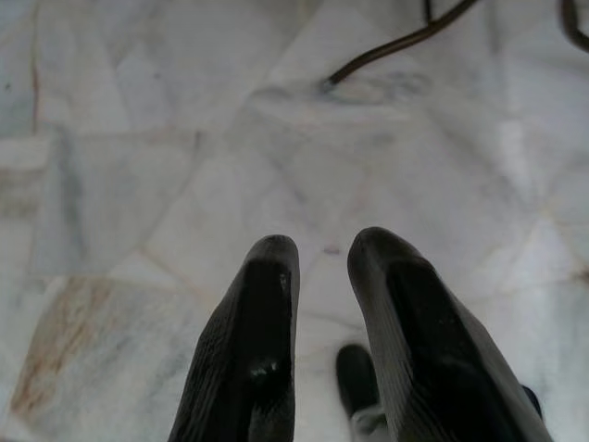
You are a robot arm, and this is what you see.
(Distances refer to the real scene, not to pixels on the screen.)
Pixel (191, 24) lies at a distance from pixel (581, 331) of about 40.6in.
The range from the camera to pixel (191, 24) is 35.0in.
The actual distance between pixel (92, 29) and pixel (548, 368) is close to 47.9in.
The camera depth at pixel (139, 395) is 27.5in.
